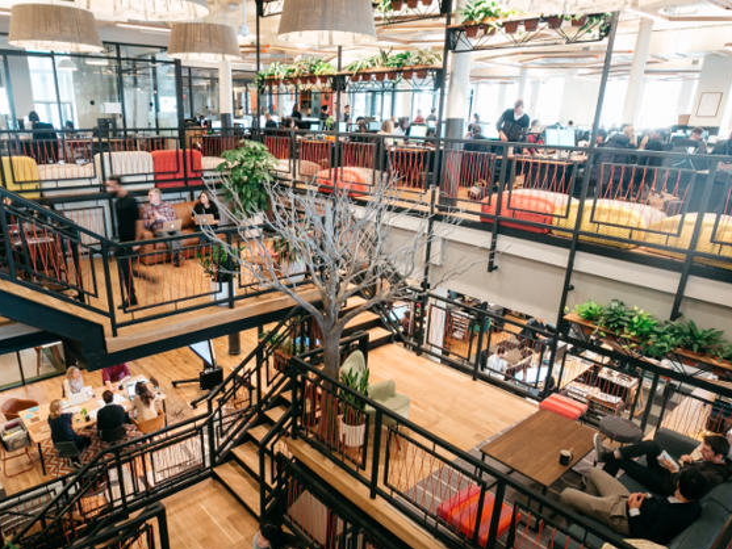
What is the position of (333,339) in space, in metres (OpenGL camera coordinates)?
(-0.36, -0.70, -5.49)

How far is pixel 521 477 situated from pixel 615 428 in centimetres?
108

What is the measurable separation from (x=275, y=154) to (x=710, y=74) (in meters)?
13.4

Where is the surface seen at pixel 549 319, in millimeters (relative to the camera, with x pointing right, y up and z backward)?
(2426, -614, -7061)

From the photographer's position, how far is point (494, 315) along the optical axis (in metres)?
6.57

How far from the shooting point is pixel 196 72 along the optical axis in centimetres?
1697

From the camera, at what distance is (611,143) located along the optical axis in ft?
30.2

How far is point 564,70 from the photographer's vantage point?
2144 centimetres

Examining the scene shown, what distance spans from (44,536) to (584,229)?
731 centimetres

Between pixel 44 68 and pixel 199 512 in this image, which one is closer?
pixel 199 512

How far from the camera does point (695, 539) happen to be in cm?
390

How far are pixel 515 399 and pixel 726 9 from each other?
890 cm

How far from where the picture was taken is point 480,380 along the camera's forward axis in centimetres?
743

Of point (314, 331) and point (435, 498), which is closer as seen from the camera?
point (435, 498)

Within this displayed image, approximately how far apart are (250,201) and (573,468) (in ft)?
19.6

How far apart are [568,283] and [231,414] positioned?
4883 millimetres

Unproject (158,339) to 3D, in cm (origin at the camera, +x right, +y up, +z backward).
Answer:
(-252, -79, -612)

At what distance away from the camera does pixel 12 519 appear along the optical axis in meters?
6.70

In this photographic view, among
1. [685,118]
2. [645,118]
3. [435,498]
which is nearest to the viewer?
[435,498]

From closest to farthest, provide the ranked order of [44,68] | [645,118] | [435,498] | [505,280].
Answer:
[435,498], [505,280], [44,68], [645,118]

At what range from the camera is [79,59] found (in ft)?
45.9

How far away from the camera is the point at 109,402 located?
320 inches

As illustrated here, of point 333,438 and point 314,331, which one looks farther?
point 314,331
